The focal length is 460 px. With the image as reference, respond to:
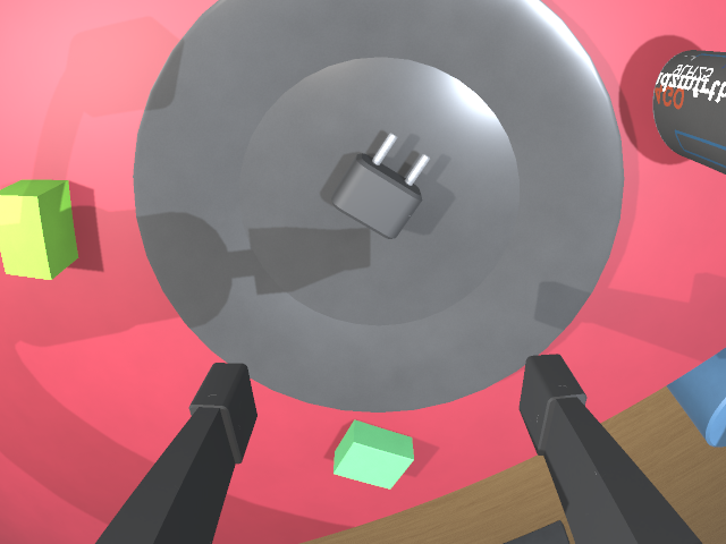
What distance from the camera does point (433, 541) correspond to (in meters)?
1.874

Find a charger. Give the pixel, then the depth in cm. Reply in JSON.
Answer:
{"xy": [379, 193], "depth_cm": 21.3}

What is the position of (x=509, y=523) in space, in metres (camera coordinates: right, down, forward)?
(0.661, 1.160, 1.820)

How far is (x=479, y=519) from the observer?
179.8 centimetres

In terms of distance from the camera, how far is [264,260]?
256 millimetres

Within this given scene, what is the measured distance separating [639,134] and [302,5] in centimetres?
19.5

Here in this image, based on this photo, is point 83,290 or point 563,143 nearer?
point 563,143

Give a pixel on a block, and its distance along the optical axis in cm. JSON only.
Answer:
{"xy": [373, 455], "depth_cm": 29.7}

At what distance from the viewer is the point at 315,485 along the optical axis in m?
0.347

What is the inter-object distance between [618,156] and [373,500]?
31.8cm

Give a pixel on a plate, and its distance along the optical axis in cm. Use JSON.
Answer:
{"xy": [327, 278], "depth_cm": 26.0}

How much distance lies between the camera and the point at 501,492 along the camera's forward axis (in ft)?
5.608

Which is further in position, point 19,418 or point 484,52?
point 19,418

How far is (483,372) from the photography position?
0.889 ft

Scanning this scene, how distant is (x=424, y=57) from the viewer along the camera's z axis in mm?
206

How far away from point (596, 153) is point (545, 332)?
0.357 ft

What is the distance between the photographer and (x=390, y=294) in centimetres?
26.4

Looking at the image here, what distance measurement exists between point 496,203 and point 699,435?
215.2cm

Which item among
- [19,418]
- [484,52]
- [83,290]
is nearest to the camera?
[484,52]

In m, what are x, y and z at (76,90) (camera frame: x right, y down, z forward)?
(-0.166, -0.104, 0.215)
